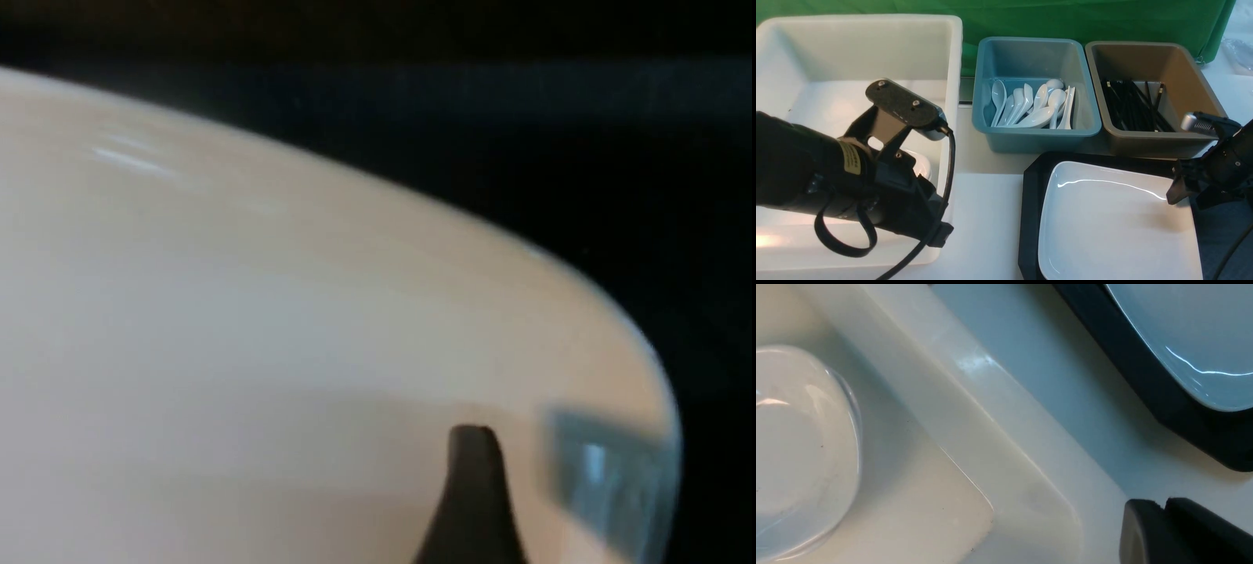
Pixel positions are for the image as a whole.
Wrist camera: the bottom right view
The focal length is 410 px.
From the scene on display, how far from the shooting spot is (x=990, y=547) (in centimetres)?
27.8

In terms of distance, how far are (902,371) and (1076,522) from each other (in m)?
0.115

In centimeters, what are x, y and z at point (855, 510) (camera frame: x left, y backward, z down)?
(10.0, -27.6, 5.8)

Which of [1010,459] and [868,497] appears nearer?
[1010,459]

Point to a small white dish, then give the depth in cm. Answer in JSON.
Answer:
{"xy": [776, 453], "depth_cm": 27.6}

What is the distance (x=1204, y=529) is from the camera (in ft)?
0.322

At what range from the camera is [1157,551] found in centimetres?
9.1

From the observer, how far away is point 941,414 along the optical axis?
213 mm

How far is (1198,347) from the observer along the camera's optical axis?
1.046ft

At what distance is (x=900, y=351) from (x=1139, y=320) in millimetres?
207

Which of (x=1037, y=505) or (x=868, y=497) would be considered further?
(x=868, y=497)

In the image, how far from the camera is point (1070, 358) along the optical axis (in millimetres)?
314

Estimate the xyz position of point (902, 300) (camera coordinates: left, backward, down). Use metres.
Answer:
(0.039, -0.157, -0.047)

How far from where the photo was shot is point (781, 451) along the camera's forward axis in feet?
0.908

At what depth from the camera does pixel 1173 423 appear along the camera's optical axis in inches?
11.40

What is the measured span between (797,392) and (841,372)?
0.032m

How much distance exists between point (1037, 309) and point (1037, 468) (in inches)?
7.78

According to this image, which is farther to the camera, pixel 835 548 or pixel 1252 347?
pixel 1252 347
